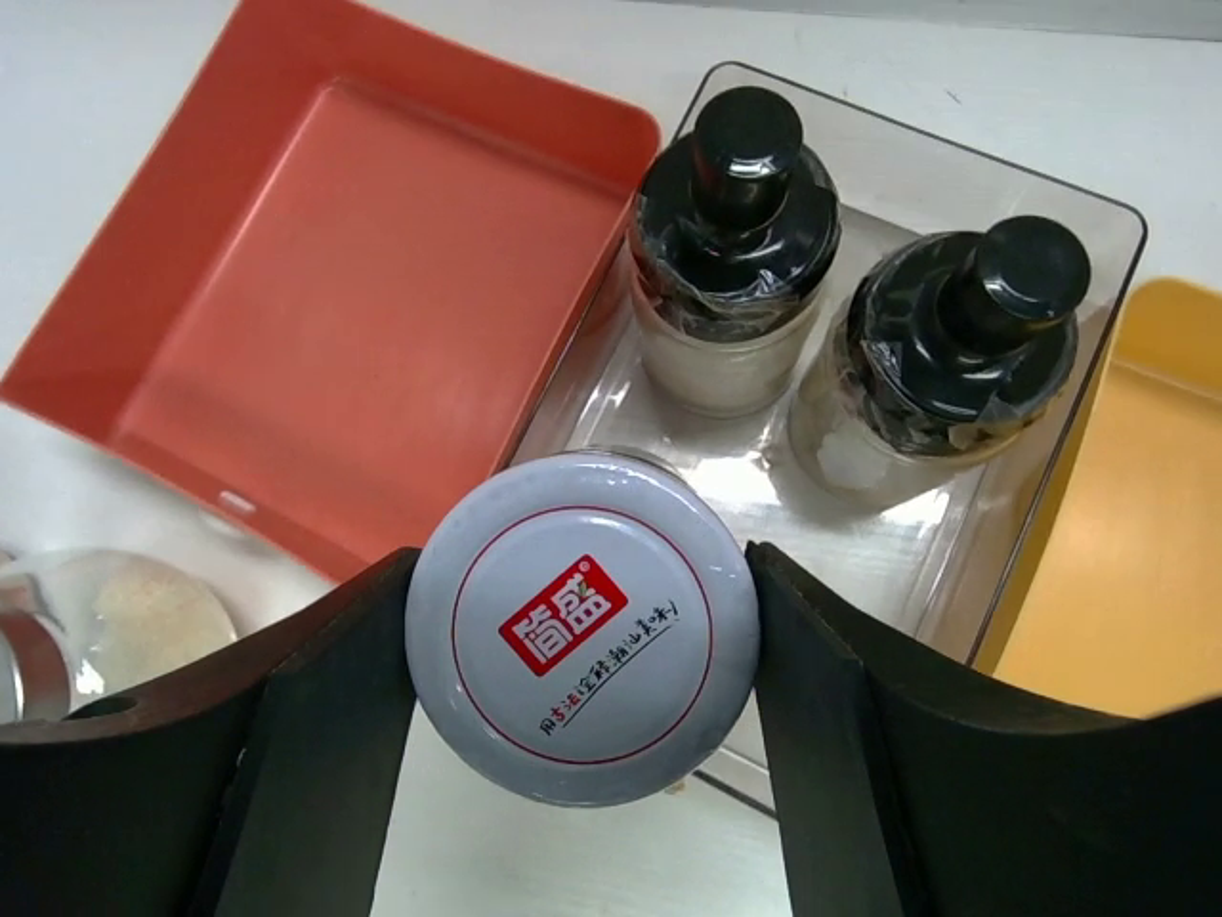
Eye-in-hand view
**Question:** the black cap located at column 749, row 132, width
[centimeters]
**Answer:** 2.4 centimeters

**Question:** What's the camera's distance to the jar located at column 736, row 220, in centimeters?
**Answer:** 18.6 centimeters

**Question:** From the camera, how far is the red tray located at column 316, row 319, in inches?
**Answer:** 12.9 inches

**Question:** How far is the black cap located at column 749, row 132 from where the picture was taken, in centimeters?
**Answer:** 16.9 centimeters

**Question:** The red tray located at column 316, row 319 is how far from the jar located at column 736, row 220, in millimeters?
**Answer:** 214 millimeters

